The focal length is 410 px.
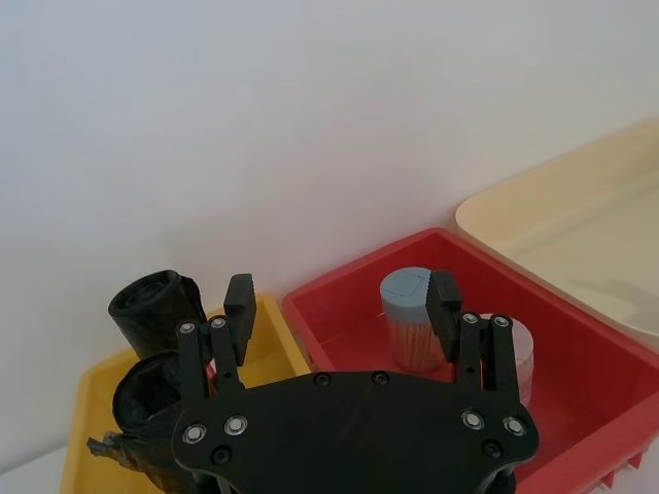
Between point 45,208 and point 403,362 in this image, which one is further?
point 403,362

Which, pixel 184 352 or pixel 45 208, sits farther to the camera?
pixel 45 208

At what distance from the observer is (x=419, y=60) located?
1.181ft

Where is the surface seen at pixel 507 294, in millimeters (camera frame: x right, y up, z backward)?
(150, -39, -340)

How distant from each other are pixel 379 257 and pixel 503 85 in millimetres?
215

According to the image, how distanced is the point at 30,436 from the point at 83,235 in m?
0.21

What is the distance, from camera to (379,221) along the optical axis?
16.19 inches

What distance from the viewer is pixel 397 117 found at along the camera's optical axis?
0.38 metres

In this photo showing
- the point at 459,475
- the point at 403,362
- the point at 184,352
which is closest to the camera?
the point at 459,475

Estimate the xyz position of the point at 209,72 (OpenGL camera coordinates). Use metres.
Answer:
(-0.087, 0.129, -0.296)

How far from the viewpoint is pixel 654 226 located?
448mm

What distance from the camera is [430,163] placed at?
0.41 metres

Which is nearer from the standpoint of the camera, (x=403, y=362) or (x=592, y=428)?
(x=592, y=428)

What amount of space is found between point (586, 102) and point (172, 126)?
45.0 centimetres

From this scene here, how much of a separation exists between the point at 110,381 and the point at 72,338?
0.05m

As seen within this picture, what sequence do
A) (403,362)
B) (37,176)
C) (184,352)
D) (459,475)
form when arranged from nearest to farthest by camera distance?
(459,475) → (184,352) → (37,176) → (403,362)

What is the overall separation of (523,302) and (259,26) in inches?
11.62

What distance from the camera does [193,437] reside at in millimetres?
100

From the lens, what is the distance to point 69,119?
0.27 meters

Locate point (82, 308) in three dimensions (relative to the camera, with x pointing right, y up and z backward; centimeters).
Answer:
(-20.0, -4.9, -32.6)

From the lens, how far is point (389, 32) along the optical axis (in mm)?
340

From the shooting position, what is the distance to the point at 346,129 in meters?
0.36

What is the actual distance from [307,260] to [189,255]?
10.9 centimetres
